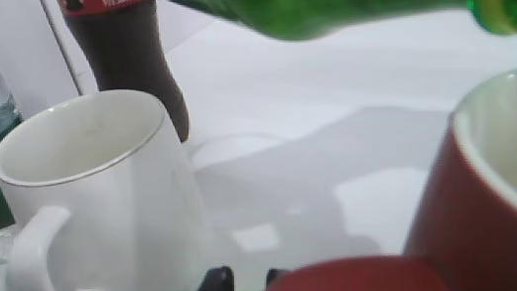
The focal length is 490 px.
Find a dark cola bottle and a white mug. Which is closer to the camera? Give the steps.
Dark cola bottle: at (119, 26), depth ≈ 28.7 cm
White mug: at (103, 205), depth ≈ 19.8 cm
Depths: 19.8 < 28.7
Closer to the camera: white mug
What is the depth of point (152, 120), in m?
0.23
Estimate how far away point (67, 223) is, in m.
0.20
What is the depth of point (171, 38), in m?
0.53
